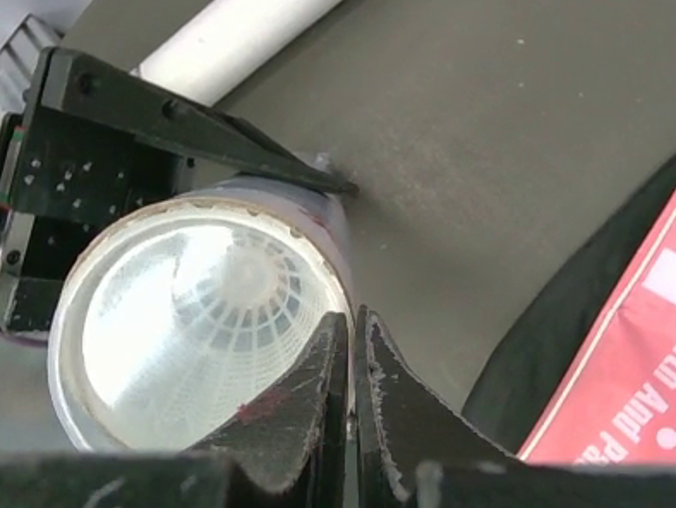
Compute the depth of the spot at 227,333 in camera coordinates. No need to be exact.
17 cm

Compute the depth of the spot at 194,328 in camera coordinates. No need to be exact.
17 cm

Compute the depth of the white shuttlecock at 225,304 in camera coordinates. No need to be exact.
17 cm

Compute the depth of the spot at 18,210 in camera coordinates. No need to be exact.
24 cm

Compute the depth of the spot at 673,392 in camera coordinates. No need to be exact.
39 cm

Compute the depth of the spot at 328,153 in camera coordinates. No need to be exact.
55 cm

